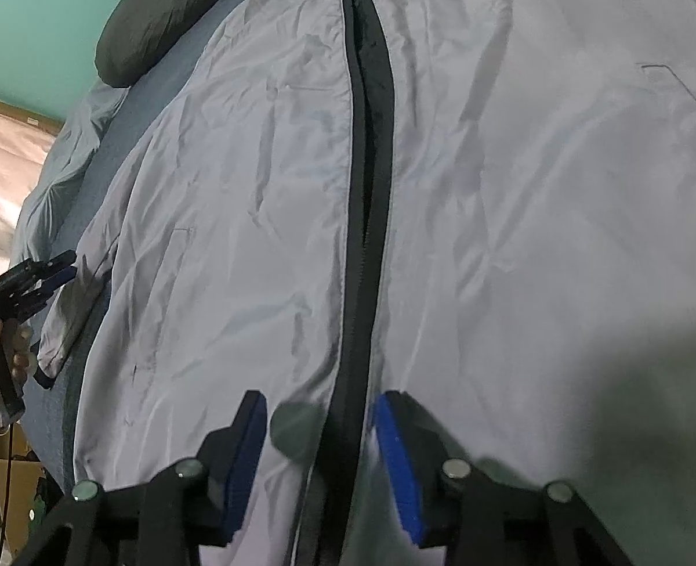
how far apart point [80, 156] and point [110, 475]
Give it in cm. Answer: 118
Is it the case that point [314, 355] is closer to the camera than point [213, 240]? Answer: yes
please estimate depth for point [110, 475]
Give it in cm. Answer: 18
Depth reading at point [80, 156] (cm)? Answer: 90
Camera distance of point [95, 268] (cm)? Answer: 35
How far does the camera sit from point [325, 36] (cm)? Answer: 23
